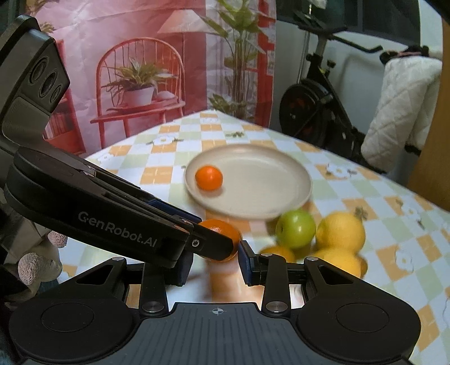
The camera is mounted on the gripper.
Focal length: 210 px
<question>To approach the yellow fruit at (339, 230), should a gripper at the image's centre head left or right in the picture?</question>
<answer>right</answer>
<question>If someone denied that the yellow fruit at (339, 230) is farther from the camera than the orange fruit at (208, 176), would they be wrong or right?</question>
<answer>right</answer>
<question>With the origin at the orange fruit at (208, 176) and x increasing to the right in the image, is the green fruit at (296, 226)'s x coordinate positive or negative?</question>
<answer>positive</answer>
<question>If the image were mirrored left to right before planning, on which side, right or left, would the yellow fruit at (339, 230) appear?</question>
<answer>left</answer>
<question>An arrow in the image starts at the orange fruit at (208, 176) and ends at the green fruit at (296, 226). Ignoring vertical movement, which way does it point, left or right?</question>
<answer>right</answer>
